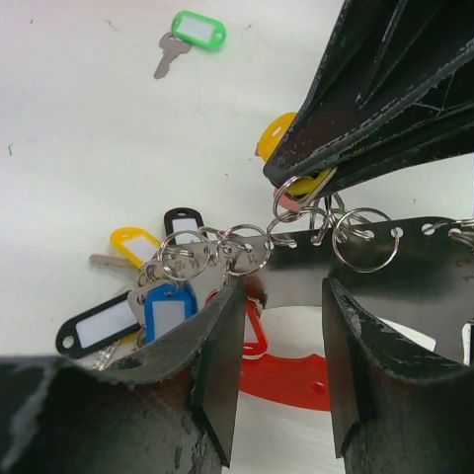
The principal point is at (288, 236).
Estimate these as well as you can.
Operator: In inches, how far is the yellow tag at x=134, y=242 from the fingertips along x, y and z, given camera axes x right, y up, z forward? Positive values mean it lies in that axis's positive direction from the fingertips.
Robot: (-3.3, 0.6, 2.7)
